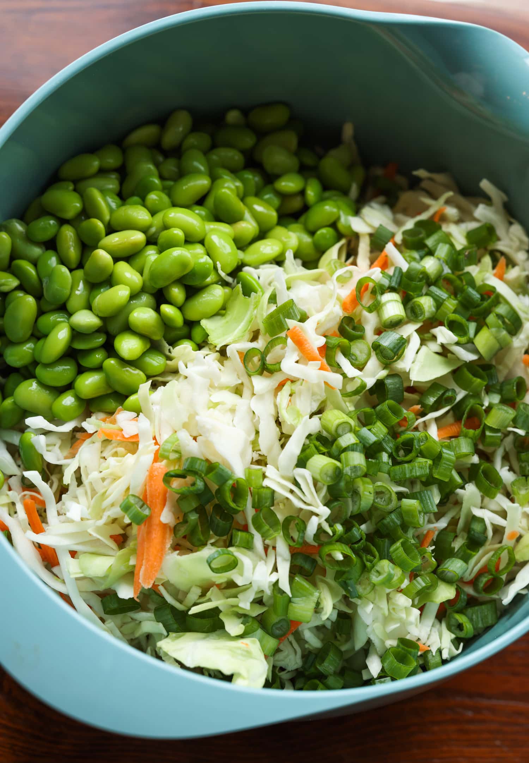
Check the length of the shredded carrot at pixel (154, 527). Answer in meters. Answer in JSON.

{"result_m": 0.041}

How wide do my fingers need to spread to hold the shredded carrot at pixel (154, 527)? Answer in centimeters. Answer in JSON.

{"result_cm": 1.1}

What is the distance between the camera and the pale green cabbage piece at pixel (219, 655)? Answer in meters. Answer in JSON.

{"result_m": 0.282}

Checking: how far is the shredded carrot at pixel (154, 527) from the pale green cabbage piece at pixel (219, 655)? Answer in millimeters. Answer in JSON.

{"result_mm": 46}

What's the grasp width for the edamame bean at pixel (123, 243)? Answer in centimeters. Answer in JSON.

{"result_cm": 1.0}

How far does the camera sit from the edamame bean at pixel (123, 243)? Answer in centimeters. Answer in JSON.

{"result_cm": 31.4}

